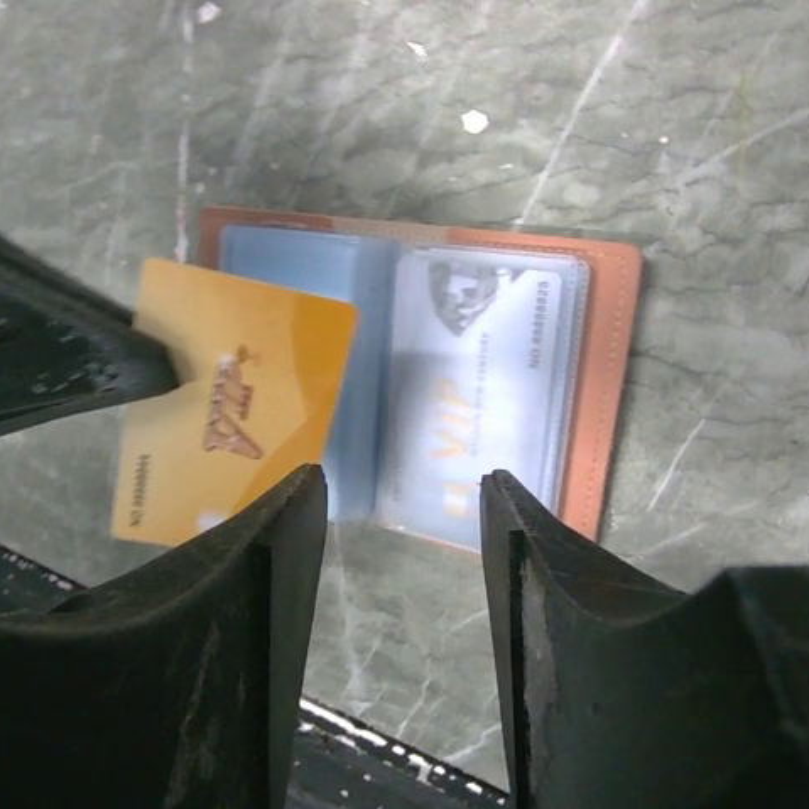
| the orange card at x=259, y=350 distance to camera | 171 mm |
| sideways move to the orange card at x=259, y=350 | 40 mm left |
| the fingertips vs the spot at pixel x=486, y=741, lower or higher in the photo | higher |
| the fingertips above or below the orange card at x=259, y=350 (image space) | below |
